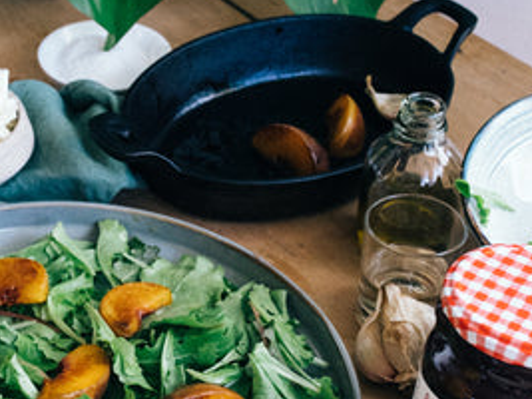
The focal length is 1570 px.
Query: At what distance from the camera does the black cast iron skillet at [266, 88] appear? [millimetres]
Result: 1009 millimetres
